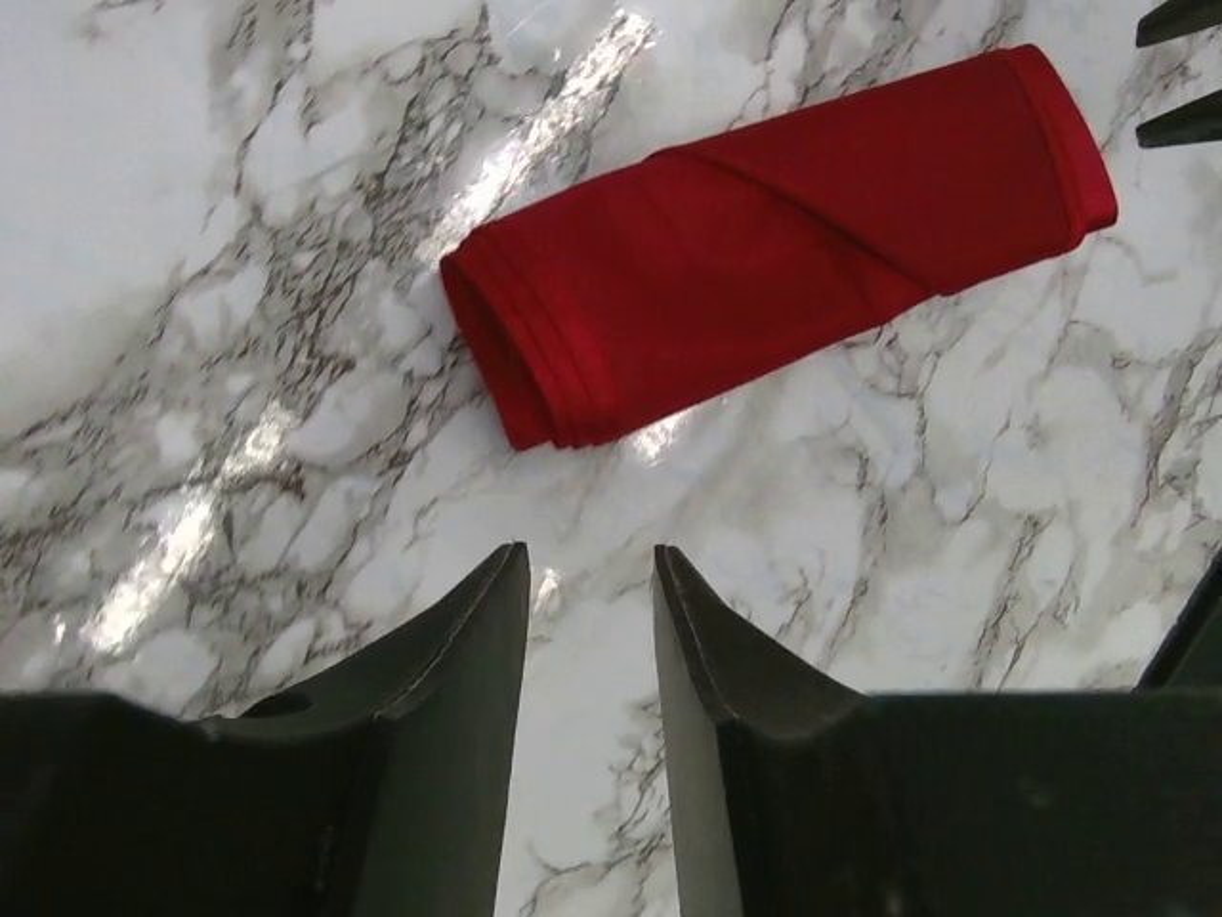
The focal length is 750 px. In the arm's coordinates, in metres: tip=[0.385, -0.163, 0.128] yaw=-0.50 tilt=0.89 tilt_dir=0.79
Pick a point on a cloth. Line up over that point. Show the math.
Cloth: at (690, 272)
Where the gripper would land: (492, 513)
Error right in the image ≈ 0.056 m
Error up in the image ≈ 0.077 m
Image right, in the arm's axes = (cos(yaw), sin(yaw)) = (cos(-0.50), sin(-0.50)) = (0.878, -0.479)
Image up, in the arm's axes = (-sin(yaw), cos(yaw)) = (0.479, 0.878)
Move = error right × image right + error up × image up = 0.056 × (0.878, -0.479) + 0.077 × (0.479, 0.878) = (0.086, 0.041) m
New position = tip + move = (0.385, -0.163) + (0.086, 0.041) = (0.471, -0.122) m
Distance to move = √(0.086² + 0.041²) = 0.095 m
Lined up already (within 0.02 m)? 0.095 ≥ 0.02, so no
